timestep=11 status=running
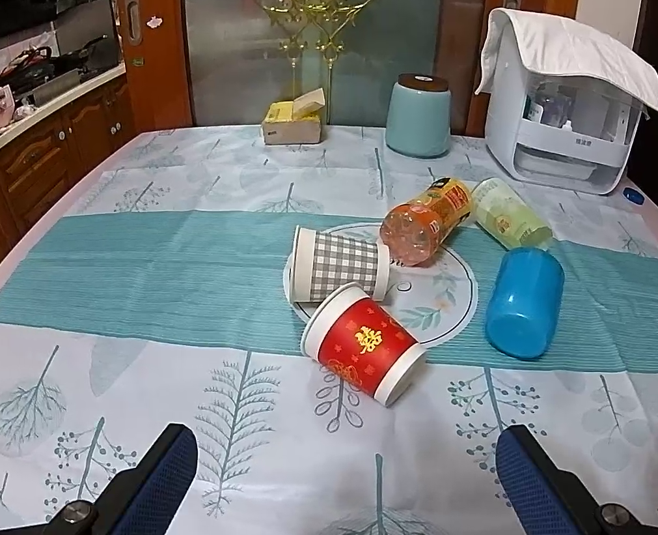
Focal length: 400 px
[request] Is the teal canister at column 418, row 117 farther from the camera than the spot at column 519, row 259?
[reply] Yes.
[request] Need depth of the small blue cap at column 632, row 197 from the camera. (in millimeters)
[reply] From the lens, the small blue cap at column 632, row 197 is about 632 millimeters away.
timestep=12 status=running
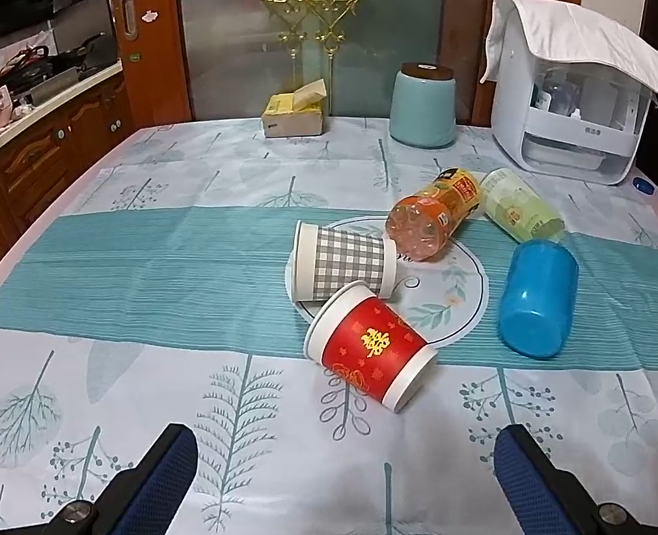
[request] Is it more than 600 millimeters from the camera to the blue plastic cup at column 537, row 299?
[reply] No.
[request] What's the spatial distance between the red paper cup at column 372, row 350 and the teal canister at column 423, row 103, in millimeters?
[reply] Measured point to point, the red paper cup at column 372, row 350 and the teal canister at column 423, row 103 are 484 millimeters apart.
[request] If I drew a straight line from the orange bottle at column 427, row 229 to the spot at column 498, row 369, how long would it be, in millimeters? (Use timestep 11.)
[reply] Measured point to point, the orange bottle at column 427, row 229 and the spot at column 498, row 369 are 154 millimeters apart.
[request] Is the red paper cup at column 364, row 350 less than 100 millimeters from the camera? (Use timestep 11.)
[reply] No.
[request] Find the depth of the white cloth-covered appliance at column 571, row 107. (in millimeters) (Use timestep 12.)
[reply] The white cloth-covered appliance at column 571, row 107 sits 523 millimeters from the camera.
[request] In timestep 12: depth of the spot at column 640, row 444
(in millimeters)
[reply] The distance from the camera to the spot at column 640, row 444 is 235 millimeters.
